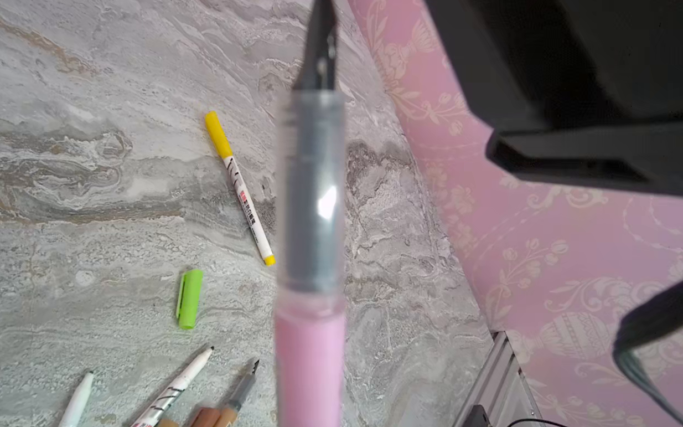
depth reading for the yellow-ended pen near 239,188 - 0.34m
the point at 41,86 distance from lens - 0.25m
the point at 228,305 range from camera - 0.29m
direct distance the yellow-ended pen near 239,188–the point at 228,305 - 0.10m
camera-nearest of the point at 443,317 and the point at 13,302 - The point at 13,302
distance camera to the point at 225,106 - 0.38m
